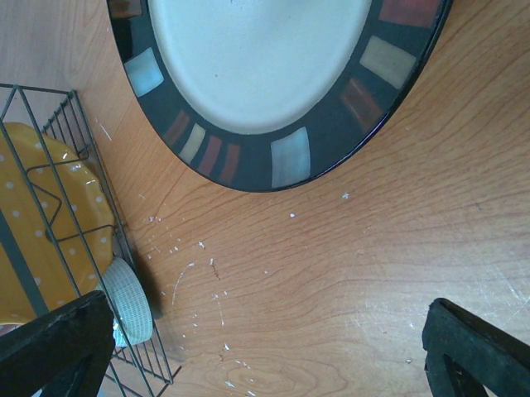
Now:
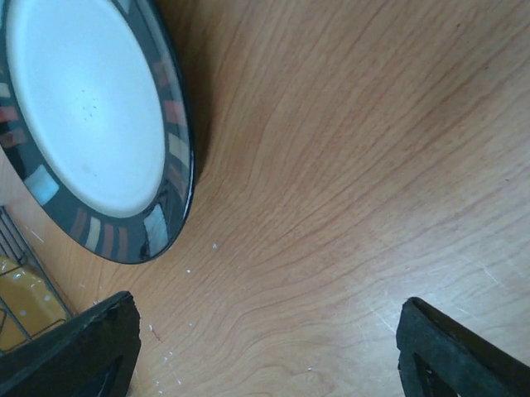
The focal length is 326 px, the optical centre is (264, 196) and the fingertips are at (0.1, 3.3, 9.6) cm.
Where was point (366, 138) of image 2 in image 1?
out of view
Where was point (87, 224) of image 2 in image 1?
[187, 130]
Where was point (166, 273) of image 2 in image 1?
[260, 210]
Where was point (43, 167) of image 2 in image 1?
[151, 51]
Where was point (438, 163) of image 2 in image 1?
out of view
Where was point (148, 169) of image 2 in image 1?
[303, 80]
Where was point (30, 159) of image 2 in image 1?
[140, 37]
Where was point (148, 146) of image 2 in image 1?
[317, 51]
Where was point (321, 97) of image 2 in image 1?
out of view
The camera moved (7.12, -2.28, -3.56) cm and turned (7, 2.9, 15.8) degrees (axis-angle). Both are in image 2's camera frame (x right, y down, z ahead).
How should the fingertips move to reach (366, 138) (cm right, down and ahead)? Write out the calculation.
In image 1: out of view, so can't triangulate
Estimated depth ≈ 14.2 cm
Right of the camera = (x - centre x) * depth / focal length = (366 - 264) * 14.2 / 326 = 4.4 cm
Down from the camera = (y - centre y) * depth / focal length = (138 - 196) * 14.2 / 326 = -2.5 cm
From the fingertips = (right, down, depth) - fingertips = (4.4, -2.5, 14.2) - (0.1, 3.3, 9.6) = (4.3, -5.8, 4.6) cm
Between the fingers? no
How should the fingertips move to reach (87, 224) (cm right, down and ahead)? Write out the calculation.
In image 1: (187, 130)
Lens distortion: small
Corrected for the turn = (187, 130) rotated by (-7, -2.9, -15.8) degrees = (161, 195)
Parallax in x = 161 - 87 = 74 px
Pixels from centre = 161 - 264 = -103 px
Depth = (focal length * move right - pixels from centre * move ahead) / parallax = (326 * 7.12 - (-103) * (-3.56)) / 74 = (2321.12 - 366.68) / 74 = 1954.44 / 74 = 26.4 cm
Right of the camera ≈ -14.6 cm
Down from the camera ≈ 2.3 cm
From the fingertips = (right, down, depth) - fingertips = (-14.6, 2.3, 26.4) - (0.1, 3.3, 9.6) = (-14.7, -1.0, 16.8) cm
Between the fingers? no
